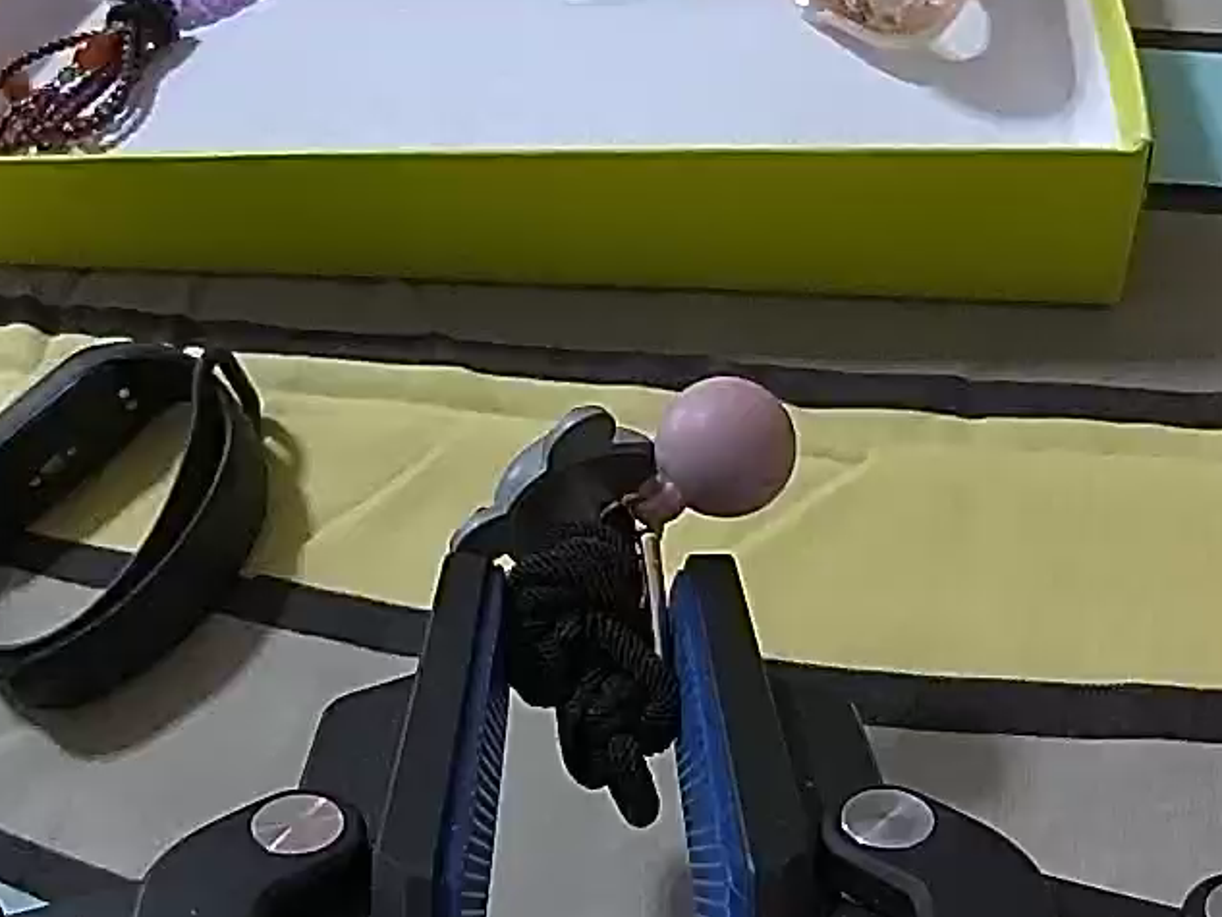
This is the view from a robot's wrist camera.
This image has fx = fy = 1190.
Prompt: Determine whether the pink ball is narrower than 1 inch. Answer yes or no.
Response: yes

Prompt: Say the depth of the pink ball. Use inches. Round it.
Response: ~5 inches

